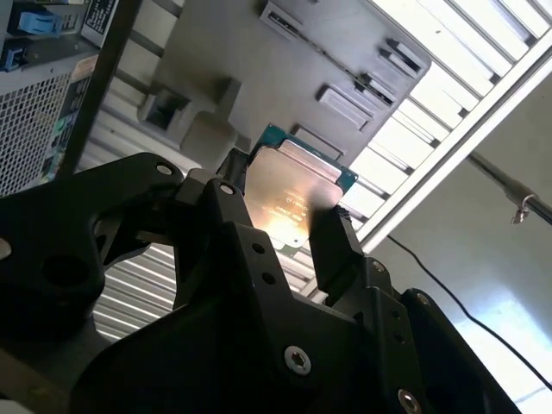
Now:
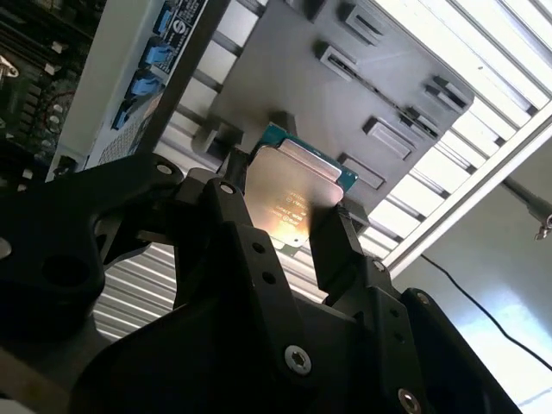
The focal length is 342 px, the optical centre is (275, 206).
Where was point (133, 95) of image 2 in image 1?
[23, 32]
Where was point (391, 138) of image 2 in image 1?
[345, 106]
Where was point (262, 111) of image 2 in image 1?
[209, 79]
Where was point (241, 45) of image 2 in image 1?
[180, 4]
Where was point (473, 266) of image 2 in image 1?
[465, 261]
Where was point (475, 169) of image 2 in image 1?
[439, 142]
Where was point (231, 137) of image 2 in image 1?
[174, 105]
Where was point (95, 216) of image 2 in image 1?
on the gripper
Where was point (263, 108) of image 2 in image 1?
[210, 75]
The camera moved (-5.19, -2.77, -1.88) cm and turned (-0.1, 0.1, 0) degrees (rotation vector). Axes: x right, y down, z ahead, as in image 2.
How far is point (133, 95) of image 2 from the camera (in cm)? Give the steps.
In image 1: (23, 32)
Lens distortion: small
With the camera's turn undone = (23, 32) rotated by (0.1, -0.1, 0) degrees = (22, 31)
Parallax in x = 22 − 133 = -111 px
Pixels from centre = 22 − 275 = -253 px
Depth = (focal length × move right − pixels from centre × move ahead) ÷ parallax = (342 × (-5.19) − (-253) × (-1.88)) ÷ (-111) = (-1774.98 − 475.64) ÷ (-111) = -2250.62 ÷ (-111) = 20.3 cm
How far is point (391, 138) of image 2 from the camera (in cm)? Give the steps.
In image 1: (345, 106)
Lens distortion: small
With the camera's turn undone = (345, 106) rotated by (0.1, -0.1, 0) degrees = (344, 105)
Parallax in x = 344 − 391 = -47 px
Pixels from centre = 344 − 275 = 69 px
Depth = (focal length × move right − pixels from centre × move ahead) ÷ parallax = (342 × (-5.19) − 69 × (-1.88)) ÷ (-47) = (-1774.98 − (-129.72)) ÷ (-47) = -1645.26 ÷ (-47) = 35.0 cm
